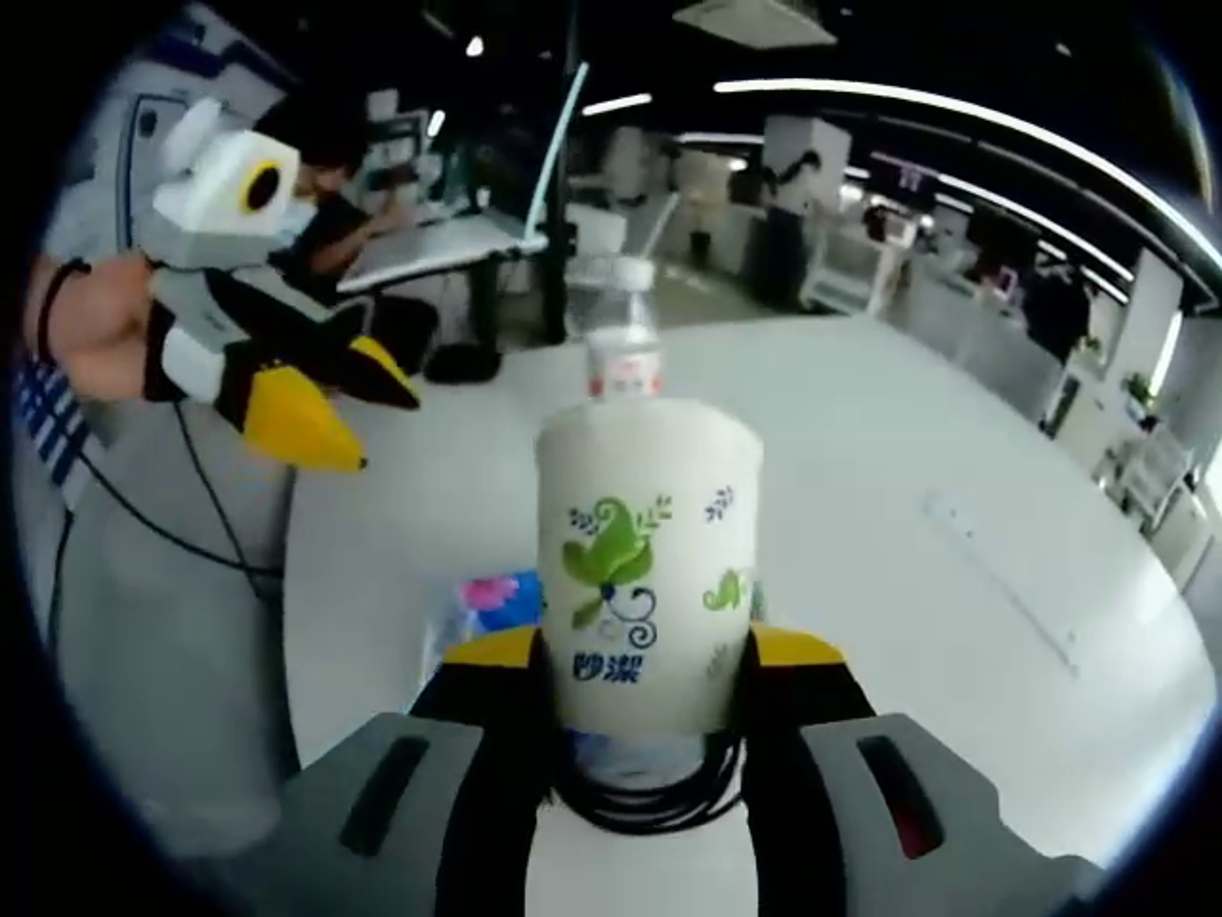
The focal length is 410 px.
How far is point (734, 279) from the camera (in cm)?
369.4
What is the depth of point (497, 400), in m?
0.42
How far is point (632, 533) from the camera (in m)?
0.09
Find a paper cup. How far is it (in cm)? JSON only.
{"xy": [646, 478], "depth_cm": 9.2}
